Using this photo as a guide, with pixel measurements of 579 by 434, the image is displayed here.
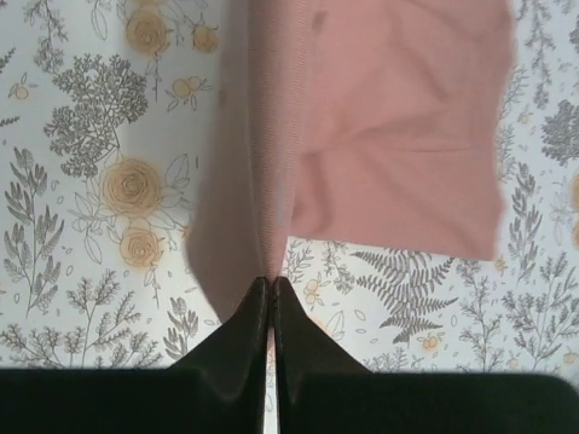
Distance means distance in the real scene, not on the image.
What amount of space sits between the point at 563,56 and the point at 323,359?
0.464m

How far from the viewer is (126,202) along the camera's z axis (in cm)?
32.4

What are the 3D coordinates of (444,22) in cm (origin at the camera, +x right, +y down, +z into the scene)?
(12.6, -15.9, 39.2)

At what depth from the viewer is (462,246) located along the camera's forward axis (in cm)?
41.4

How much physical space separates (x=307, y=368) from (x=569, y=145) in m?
0.458

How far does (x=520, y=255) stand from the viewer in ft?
1.429

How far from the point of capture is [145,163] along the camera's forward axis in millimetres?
327

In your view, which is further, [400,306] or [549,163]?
[549,163]

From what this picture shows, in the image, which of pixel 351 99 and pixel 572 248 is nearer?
pixel 351 99

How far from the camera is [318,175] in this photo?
1.181ft

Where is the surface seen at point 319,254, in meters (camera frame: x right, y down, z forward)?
(0.023, 0.029, 0.372)

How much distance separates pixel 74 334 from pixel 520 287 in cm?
37.8

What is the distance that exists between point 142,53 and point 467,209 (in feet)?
0.948

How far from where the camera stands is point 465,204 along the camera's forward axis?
0.412 m

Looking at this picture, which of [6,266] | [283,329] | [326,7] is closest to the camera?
[283,329]

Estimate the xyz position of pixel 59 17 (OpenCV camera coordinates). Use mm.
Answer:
(-149, -130, 304)

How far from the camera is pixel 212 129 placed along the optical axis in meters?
0.340

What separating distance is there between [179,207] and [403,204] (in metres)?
0.179

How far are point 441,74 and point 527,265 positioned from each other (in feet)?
0.630

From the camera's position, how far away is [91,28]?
31.1 centimetres

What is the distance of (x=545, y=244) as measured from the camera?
44.4 cm

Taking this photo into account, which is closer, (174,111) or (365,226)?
(174,111)

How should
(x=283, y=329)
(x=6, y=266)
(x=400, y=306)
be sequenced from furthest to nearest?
(x=400, y=306) → (x=6, y=266) → (x=283, y=329)
